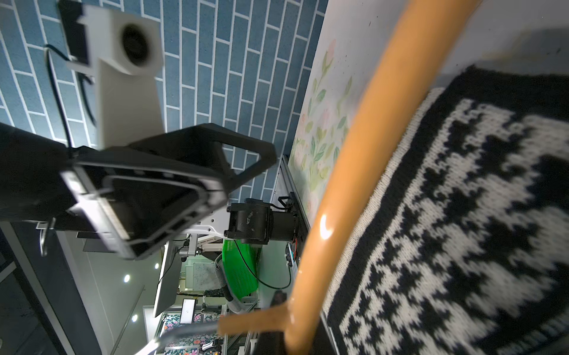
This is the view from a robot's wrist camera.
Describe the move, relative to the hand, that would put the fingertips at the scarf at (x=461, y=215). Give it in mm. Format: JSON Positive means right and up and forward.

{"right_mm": 106, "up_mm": 17, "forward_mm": 40}

